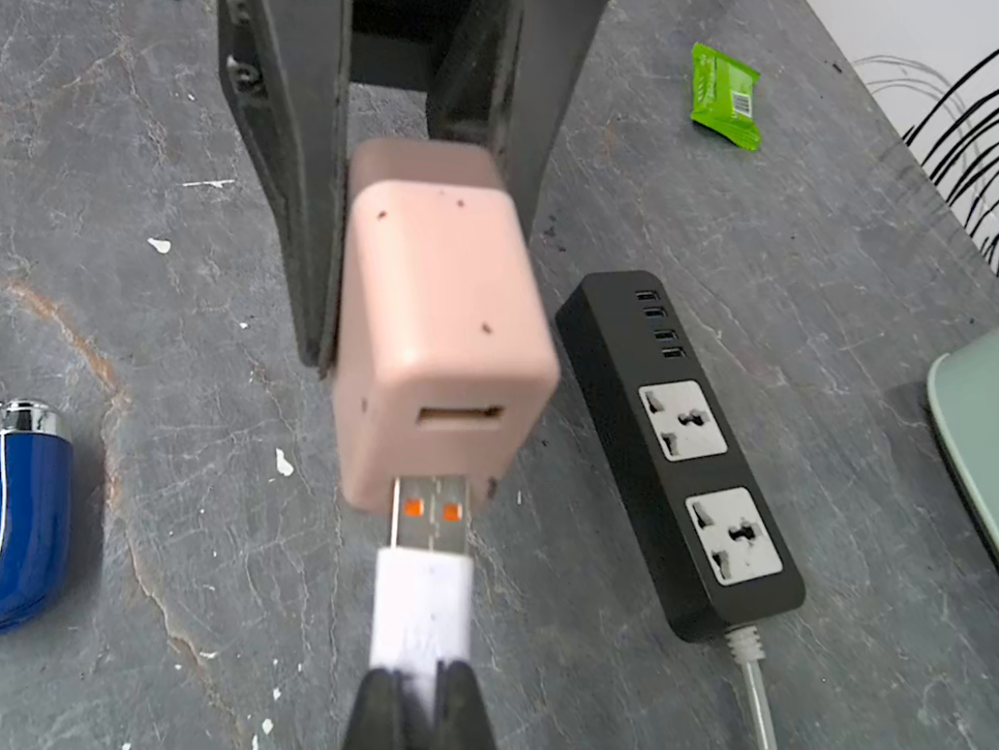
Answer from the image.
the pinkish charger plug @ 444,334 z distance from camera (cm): 9.0
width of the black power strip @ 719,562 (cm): 5.6
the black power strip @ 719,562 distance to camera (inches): 11.3
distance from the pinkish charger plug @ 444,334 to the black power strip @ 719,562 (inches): 9.9
